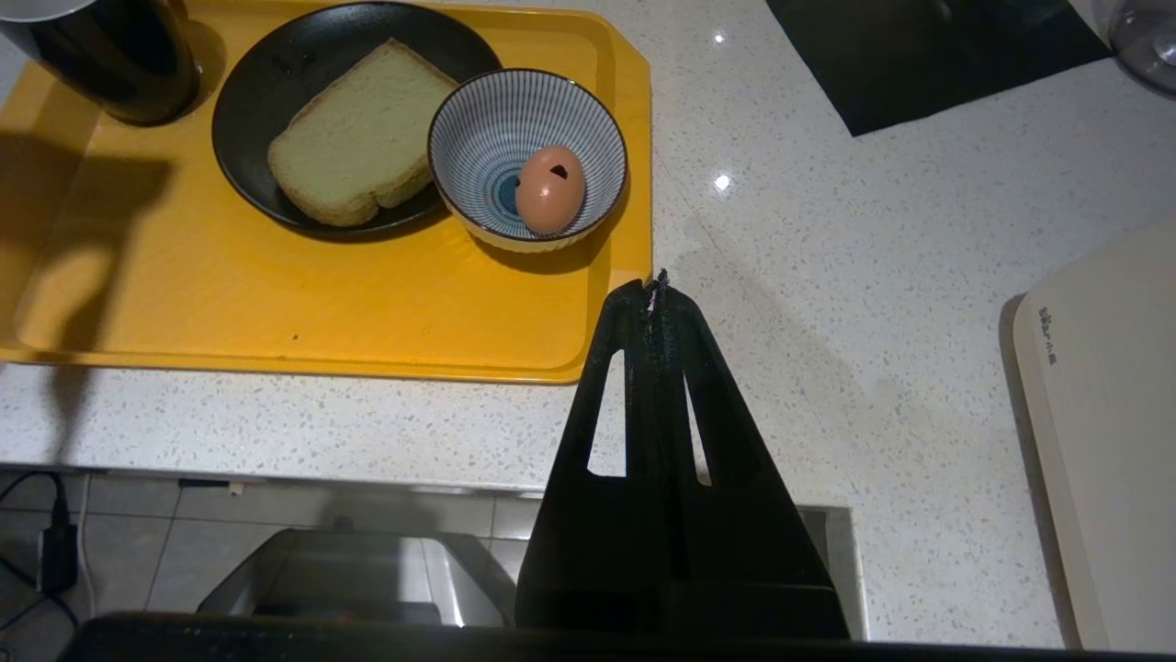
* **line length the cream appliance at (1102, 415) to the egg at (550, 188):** 31.4 cm
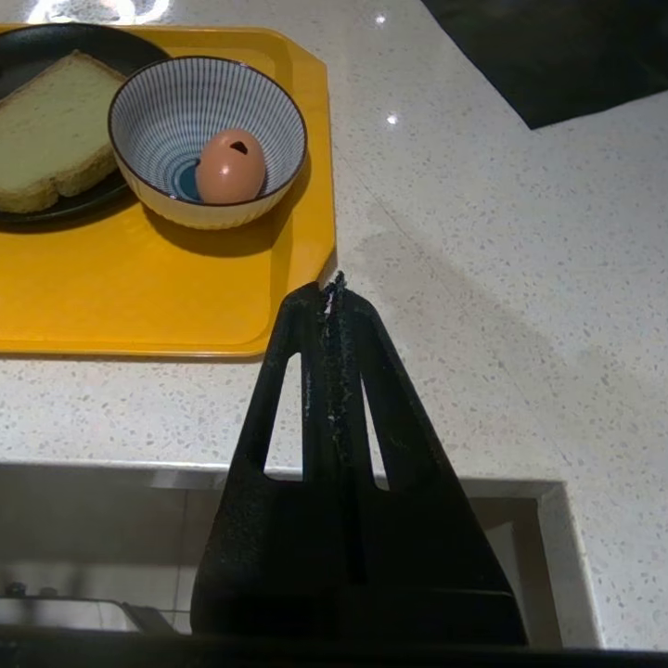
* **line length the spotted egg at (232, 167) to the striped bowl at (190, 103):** 6.4 cm
